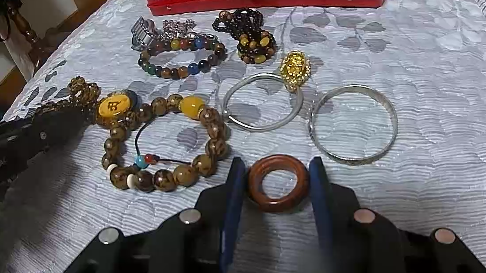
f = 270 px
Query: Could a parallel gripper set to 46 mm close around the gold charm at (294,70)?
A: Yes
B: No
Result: A: Yes
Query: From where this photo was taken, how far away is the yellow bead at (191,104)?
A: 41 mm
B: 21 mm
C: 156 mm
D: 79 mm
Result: C: 156 mm
